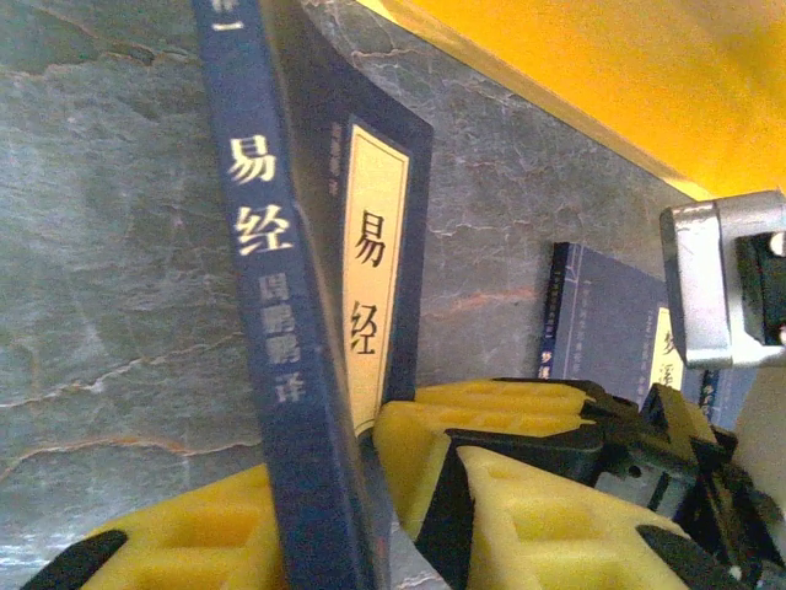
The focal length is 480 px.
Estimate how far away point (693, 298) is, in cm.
11.8
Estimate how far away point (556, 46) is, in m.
0.214
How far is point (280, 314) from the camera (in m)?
0.058
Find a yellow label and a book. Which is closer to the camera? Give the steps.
Yellow label: at (377, 165), depth ≈ 15.3 cm
Book: at (607, 322), depth ≈ 24.3 cm
Comparison: 15.3 < 24.3
Closer to the camera: yellow label
